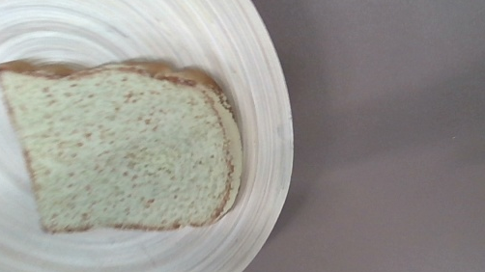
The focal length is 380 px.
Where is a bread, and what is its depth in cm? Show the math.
Position in the image: (127, 151)
Edge pixels: (21, 147), (240, 143)
Size in the image = √((240 − 21)² + (147 − 143)²) = 219 px
True size ≈ 14.2 cm
Distance = focal length × true size / size in the image = 380 × 14.2 / 219 = 24.6 cm
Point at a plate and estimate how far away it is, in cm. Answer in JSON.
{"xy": [251, 75], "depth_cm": 21.6}
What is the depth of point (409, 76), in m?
0.250
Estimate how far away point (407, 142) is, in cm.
26.8
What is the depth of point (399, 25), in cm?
23.8
